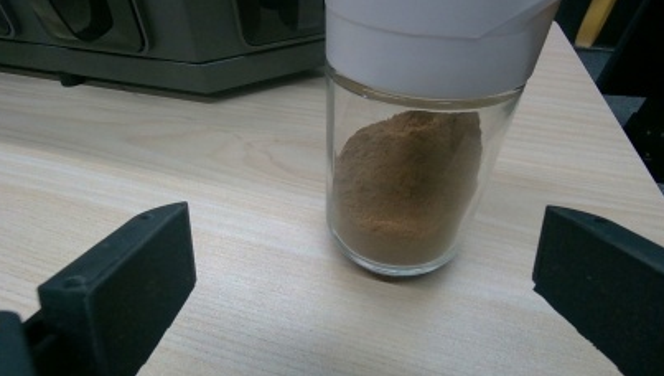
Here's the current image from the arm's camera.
quick check: the surface at <35, 192> or the surface at <529, 274> closer to cam?
The surface at <529, 274>, I think.
What's the z-distance of the surface at <173, 71> from the camera, in centimeters?
Somewhere near 22.8 centimeters.
Say the depth of the surface at <486, 66>. [centimeters]
The surface at <486, 66> sits about 8.8 centimeters away.
How do the surface at <46, 126> and the surface at <501, 129> compare, which is closer to the camera?
The surface at <501, 129>, I think.
Is the surface at <18, 84> less than 10 centimeters out from the lens? (Y/N)
N
In the actual world, the surface at <35, 192> is how far from the surface at <18, 84>, in centimeters?
It's about 15.0 centimeters.
